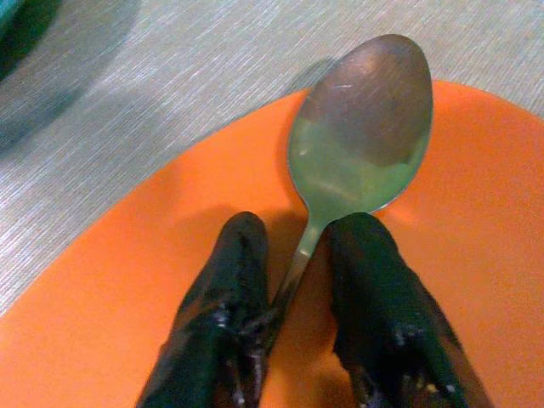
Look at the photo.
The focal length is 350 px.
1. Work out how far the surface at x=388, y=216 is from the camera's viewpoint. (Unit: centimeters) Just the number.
10.4
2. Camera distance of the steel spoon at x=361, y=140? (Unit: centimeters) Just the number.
10.7
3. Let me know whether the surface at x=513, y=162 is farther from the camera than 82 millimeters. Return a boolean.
True
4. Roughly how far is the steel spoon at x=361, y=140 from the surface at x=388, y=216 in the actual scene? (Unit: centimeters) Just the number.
2.5
